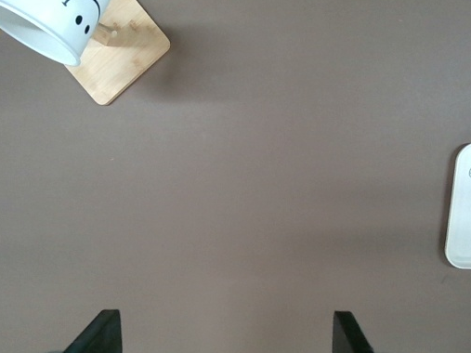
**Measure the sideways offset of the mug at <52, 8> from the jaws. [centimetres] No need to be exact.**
left by 17

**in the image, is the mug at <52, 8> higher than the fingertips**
yes

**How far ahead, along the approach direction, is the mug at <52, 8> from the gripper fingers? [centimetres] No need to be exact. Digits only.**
17

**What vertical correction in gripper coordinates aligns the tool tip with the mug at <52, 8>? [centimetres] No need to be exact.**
up by 21

